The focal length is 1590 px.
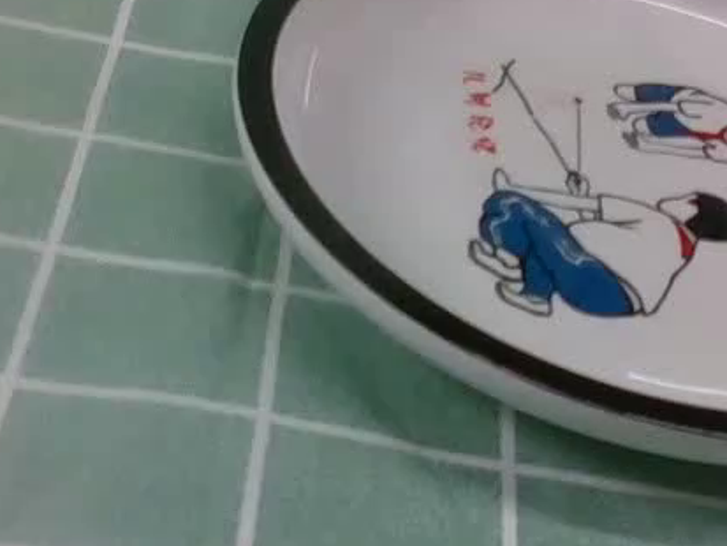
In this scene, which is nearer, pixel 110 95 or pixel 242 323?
pixel 242 323

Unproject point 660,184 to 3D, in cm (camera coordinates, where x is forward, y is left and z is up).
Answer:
(37.0, -6.9, 2.1)

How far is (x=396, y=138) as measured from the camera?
365 mm

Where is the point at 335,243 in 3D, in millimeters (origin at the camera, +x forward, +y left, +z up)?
(307, 5, 6)

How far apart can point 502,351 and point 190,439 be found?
2.36 inches

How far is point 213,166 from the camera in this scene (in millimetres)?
358

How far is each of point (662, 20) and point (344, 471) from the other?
0.583ft

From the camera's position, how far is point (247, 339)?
1.043 feet

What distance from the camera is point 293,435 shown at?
0.983 feet

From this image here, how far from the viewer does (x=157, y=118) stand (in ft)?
1.207

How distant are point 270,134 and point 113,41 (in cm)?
7.8

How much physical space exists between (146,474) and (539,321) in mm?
89

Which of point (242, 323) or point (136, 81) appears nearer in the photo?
point (242, 323)

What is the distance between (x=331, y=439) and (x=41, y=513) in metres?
0.056

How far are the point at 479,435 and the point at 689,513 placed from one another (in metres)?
0.042

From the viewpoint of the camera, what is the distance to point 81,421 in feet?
0.964

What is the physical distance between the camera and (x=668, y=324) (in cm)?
33.2

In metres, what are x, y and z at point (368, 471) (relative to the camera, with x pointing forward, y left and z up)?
(0.297, -0.001, -0.037)

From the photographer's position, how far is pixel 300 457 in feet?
0.971

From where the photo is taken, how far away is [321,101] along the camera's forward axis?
0.360 m

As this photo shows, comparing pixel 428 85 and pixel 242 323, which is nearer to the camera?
pixel 242 323
